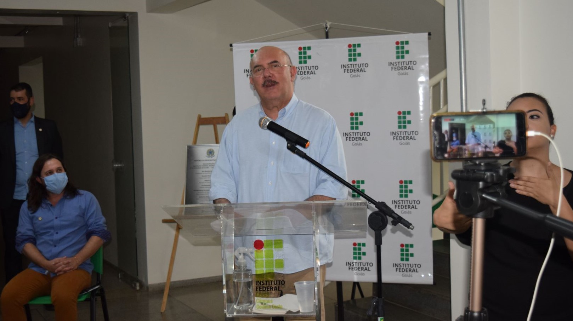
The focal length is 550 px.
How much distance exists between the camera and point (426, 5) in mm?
4441

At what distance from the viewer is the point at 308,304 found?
192 cm

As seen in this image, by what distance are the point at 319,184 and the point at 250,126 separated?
20.2 inches

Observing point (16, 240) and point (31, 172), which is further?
point (31, 172)

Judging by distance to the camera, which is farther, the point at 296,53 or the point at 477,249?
the point at 296,53

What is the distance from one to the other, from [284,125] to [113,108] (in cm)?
372

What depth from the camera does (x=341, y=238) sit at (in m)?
3.66

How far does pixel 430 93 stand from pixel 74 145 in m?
5.63

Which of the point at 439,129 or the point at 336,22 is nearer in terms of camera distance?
the point at 439,129

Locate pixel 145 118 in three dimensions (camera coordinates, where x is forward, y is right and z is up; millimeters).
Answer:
(5496, -1417, 419)

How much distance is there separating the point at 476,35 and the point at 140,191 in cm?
381

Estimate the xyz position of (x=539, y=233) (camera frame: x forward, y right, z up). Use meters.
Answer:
(1.82, 0.84, -0.24)

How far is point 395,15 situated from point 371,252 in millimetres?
2231

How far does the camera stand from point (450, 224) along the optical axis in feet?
5.79

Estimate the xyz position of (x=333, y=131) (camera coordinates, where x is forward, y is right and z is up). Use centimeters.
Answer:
(287, 24, 15)

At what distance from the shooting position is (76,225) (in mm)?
3713

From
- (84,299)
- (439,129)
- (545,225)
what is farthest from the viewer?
(84,299)

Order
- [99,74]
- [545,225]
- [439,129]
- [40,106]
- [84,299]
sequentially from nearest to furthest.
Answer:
[545,225] < [439,129] < [84,299] < [99,74] < [40,106]

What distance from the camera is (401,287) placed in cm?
441

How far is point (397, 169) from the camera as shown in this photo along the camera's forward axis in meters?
3.66

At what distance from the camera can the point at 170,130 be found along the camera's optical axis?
562cm

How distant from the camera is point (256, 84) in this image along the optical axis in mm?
2910

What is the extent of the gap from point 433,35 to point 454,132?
12.6 feet
